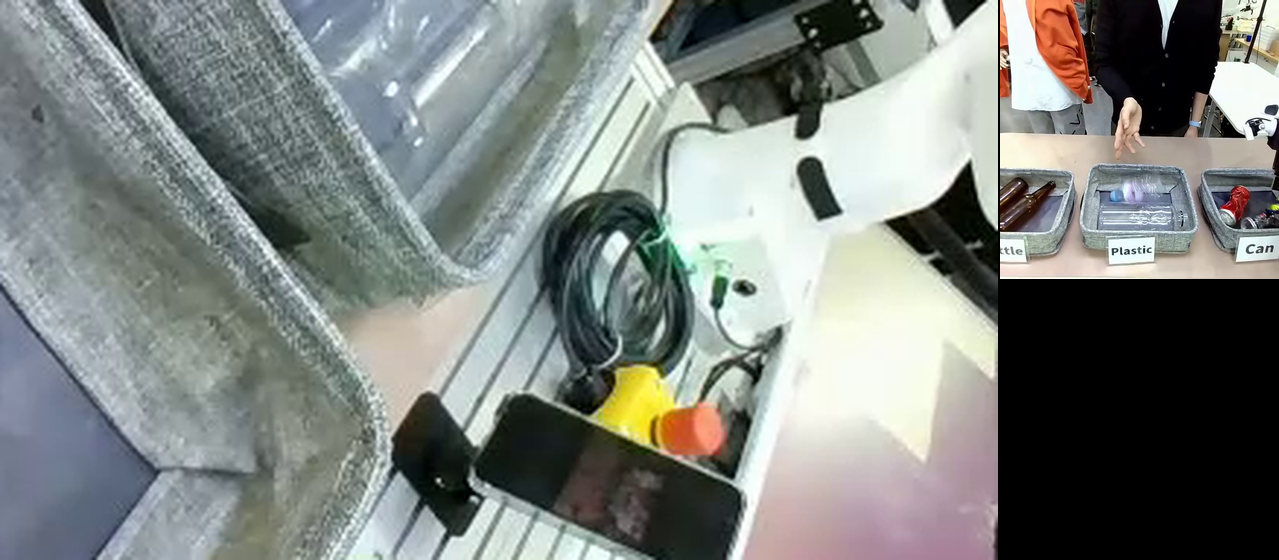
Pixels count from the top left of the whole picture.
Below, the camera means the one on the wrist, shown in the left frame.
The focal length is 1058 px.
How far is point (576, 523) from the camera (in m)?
0.596
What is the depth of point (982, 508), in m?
1.050
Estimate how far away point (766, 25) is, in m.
1.968
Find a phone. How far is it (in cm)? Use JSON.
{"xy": [613, 483], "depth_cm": 62.0}
